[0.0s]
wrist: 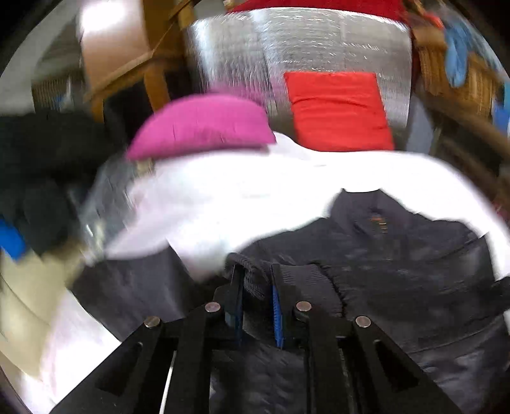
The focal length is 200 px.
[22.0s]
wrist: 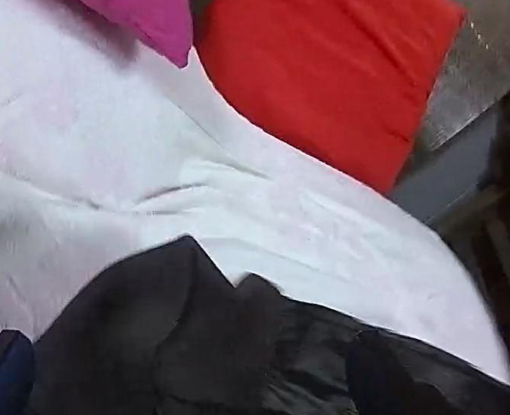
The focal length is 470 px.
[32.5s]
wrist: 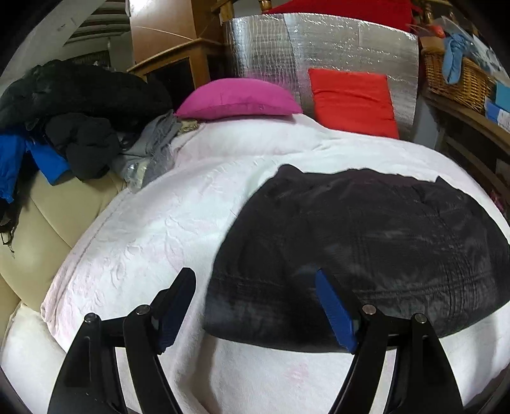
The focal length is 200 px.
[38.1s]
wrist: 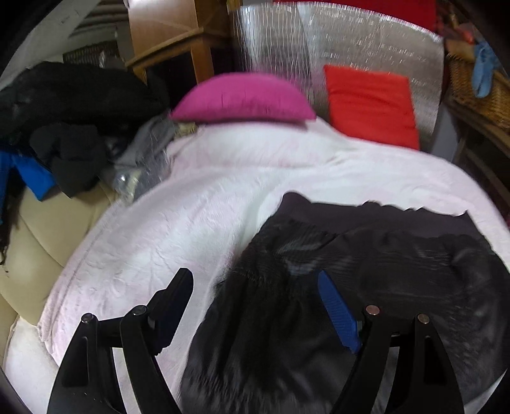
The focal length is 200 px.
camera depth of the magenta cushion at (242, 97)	45.2cm
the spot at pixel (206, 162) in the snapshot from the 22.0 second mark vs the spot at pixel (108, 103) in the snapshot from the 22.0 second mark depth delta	9.9cm
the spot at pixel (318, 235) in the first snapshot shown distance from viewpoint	28.7cm
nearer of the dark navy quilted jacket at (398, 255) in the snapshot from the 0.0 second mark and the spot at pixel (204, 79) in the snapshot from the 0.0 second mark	the dark navy quilted jacket at (398, 255) in the snapshot from the 0.0 second mark
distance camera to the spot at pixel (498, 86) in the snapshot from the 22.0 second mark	89.2cm
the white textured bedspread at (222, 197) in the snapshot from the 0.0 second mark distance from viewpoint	42.3cm
